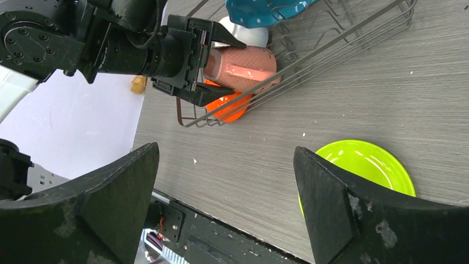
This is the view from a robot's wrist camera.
Which vertical edge of the picture, right or left, is nearest to the dish rack near column 330, row 25?
[A] left [B] right
-> B
On a centred gripper, which side is a bumper pad against the dish rack near column 330, row 25 least needed, left or right?
[A] left [B] right
-> A
Which side edge, left or right, would the green plate near column 355, row 154 leave the frame through if it took the longest horizontal path out?
[A] left [B] right
-> A
